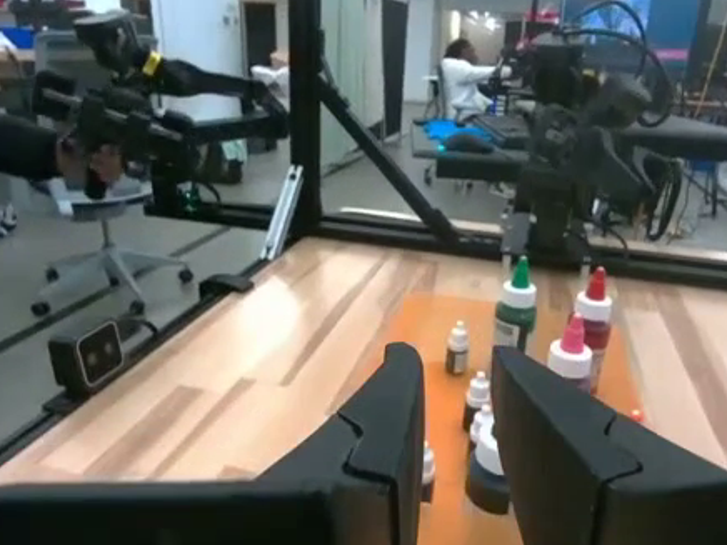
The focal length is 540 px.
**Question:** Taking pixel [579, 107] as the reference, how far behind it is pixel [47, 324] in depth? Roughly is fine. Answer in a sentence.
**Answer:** Subtracting the depth of pixel [579, 107] from that of pixel [47, 324] gives 176 centimeters.

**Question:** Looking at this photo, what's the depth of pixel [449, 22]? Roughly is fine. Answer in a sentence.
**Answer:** The camera depth at pixel [449, 22] is 462 centimeters.

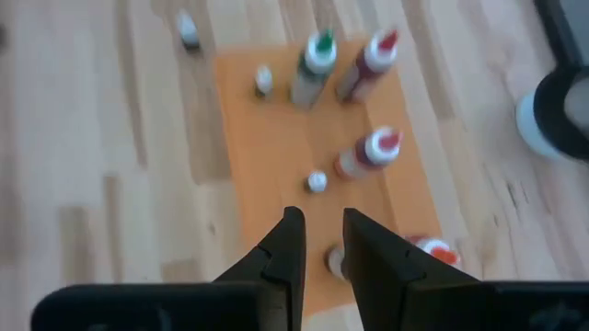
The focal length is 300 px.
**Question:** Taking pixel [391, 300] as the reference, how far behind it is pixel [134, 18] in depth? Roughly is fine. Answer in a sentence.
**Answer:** Subtracting the depth of pixel [391, 300] from that of pixel [134, 18] gives 28 centimeters.

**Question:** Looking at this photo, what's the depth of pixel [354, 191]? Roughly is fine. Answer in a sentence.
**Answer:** The camera depth at pixel [354, 191] is 35 centimeters.

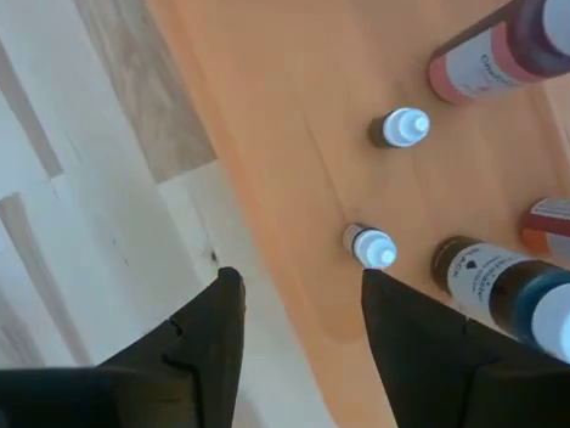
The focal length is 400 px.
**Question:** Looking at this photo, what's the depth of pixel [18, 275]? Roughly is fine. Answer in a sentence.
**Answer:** The camera depth at pixel [18, 275] is 21 centimeters.

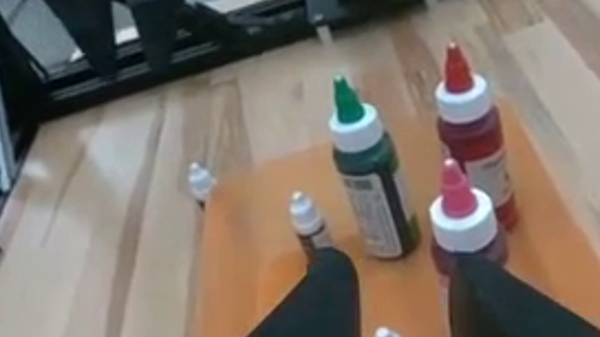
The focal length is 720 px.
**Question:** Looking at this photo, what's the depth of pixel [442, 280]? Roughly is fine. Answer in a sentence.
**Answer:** The camera depth at pixel [442, 280] is 40 centimeters.

